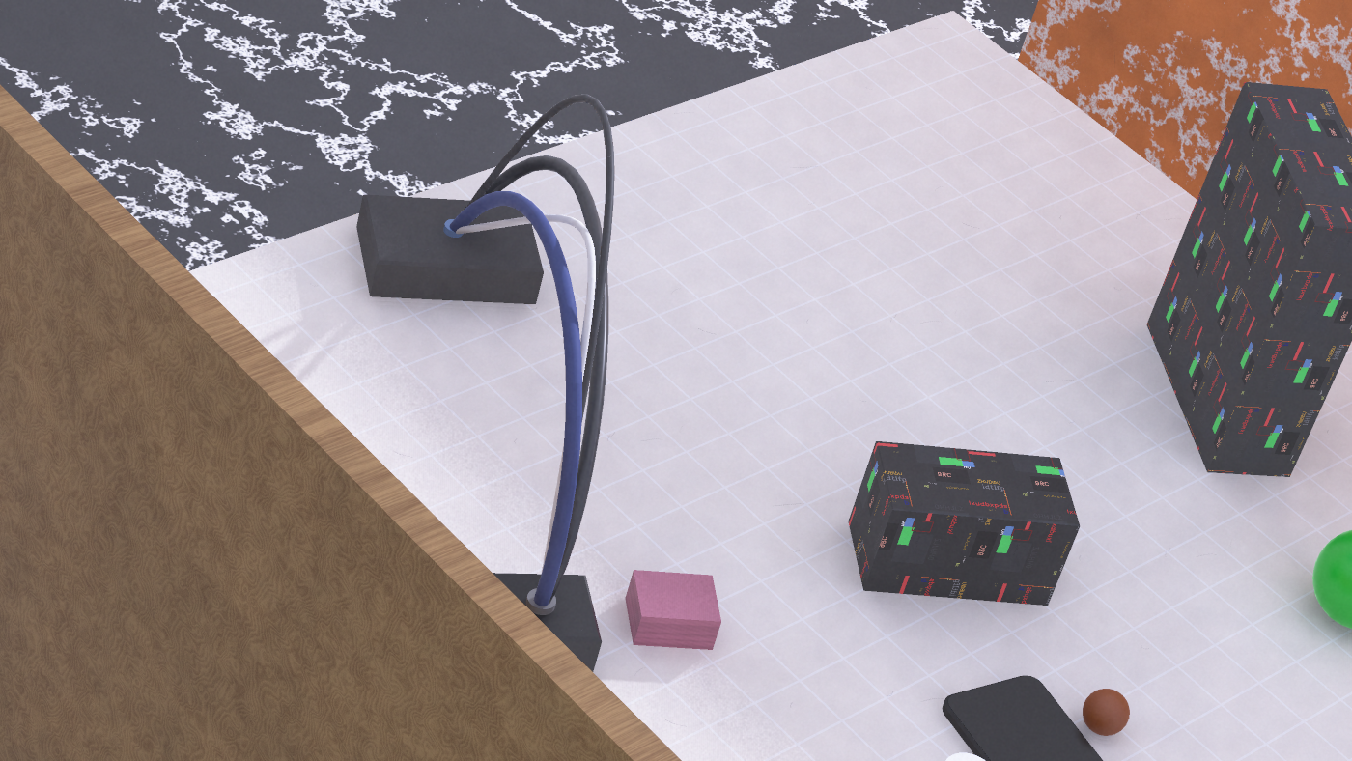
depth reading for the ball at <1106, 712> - 202 centimetres
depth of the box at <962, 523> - 207 centimetres
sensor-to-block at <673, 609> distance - 201 centimetres
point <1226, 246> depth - 226 centimetres
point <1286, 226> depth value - 217 centimetres
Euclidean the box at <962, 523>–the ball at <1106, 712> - 15 centimetres
